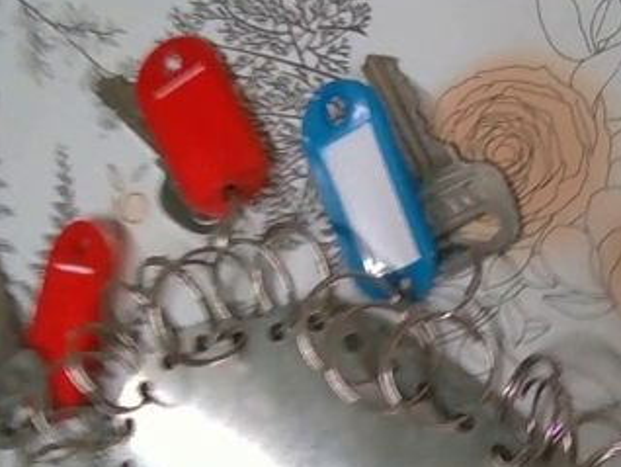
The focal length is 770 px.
The distance between the camera and the spot at pixel [346, 227] comes out to 16.3 cm.
In the depth comparison of the spot at pixel [106, 190] and the spot at pixel [366, 213], the closer one is the spot at pixel [366, 213].
From the viewpoint of this photo, the spot at pixel [309, 4] is 18.5 cm away.
Along the camera's viewing axis, the spot at pixel [579, 327] is 14.4 cm out.
The estimated depth of the spot at pixel [301, 276] from the camera is 17.2 cm.
